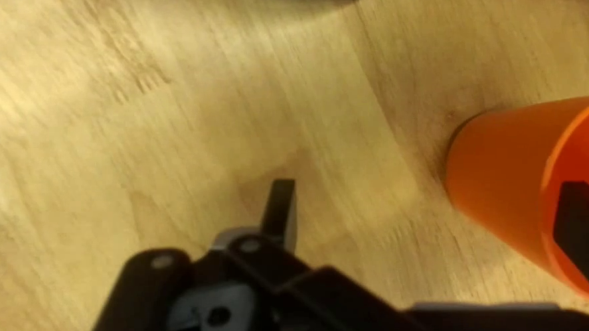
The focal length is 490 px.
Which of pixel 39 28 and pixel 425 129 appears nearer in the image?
pixel 39 28

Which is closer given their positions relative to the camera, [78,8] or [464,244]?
[78,8]

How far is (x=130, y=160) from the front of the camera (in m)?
0.21

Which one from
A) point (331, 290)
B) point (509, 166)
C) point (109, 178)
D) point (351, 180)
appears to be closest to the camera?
point (331, 290)

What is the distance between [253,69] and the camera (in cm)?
21.1

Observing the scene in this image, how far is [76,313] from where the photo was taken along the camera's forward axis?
0.21m

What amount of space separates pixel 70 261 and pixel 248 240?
0.12 meters

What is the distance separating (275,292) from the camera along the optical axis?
0.319 ft

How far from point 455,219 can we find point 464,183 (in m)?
0.04

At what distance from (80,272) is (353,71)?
0.14m

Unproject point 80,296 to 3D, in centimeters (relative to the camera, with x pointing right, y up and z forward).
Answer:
(-8.6, -5.3, 20.9)

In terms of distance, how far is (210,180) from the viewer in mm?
214

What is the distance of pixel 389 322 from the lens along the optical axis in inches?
3.26

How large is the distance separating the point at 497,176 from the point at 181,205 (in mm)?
130

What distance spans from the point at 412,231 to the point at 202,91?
12.0 cm

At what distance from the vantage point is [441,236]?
0.24 meters

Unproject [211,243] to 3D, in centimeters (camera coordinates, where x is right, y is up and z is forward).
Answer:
(-3.6, -3.4, 21.8)

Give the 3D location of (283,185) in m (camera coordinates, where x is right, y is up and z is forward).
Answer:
(-0.003, -0.006, 0.150)

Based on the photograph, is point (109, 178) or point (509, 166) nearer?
point (509, 166)

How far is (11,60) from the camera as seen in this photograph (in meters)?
0.19

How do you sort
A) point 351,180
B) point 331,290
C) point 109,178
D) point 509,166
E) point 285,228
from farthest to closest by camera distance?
1. point 351,180
2. point 109,178
3. point 509,166
4. point 285,228
5. point 331,290

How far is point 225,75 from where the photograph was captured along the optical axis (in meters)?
0.21

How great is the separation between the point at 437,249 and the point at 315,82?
0.10 m
